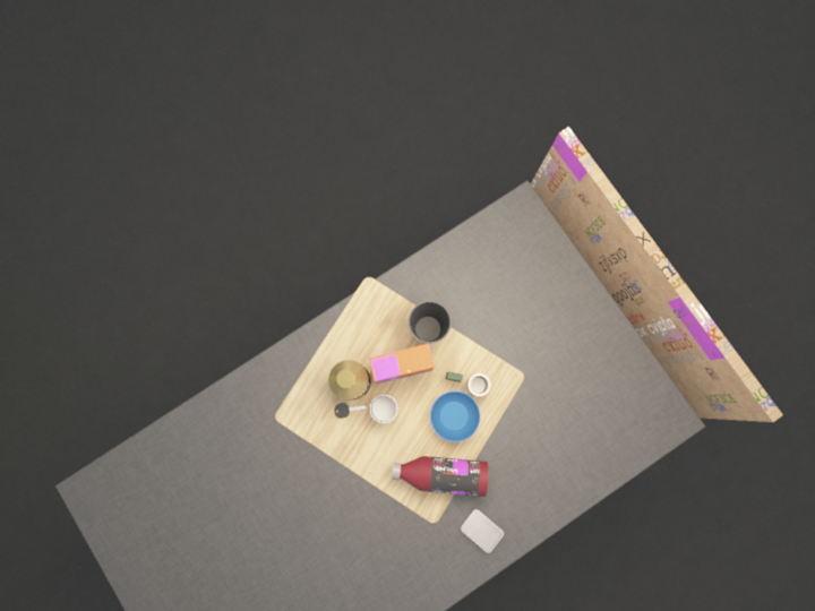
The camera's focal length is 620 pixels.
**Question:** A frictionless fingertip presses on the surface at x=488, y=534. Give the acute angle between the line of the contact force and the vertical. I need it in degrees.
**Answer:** 0 deg

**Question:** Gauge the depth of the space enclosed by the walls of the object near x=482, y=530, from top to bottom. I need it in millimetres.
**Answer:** 8 mm

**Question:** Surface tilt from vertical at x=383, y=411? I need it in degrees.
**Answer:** 90 deg

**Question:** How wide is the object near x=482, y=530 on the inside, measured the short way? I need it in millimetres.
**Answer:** 42 mm

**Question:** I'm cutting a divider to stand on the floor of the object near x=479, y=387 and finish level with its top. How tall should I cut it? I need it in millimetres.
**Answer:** 44 mm

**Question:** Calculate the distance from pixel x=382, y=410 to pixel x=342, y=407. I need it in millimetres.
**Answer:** 73 mm

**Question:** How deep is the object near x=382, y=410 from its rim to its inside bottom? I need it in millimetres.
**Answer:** 43 mm

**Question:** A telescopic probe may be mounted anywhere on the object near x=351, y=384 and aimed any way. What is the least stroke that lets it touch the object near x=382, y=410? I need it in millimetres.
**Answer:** 19 mm

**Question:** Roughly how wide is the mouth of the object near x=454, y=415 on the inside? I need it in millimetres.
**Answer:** 86 mm

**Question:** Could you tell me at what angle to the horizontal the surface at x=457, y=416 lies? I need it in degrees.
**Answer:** 0 deg

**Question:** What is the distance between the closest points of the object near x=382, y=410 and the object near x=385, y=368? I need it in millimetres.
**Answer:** 22 mm

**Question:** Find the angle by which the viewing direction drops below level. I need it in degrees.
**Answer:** 81 deg

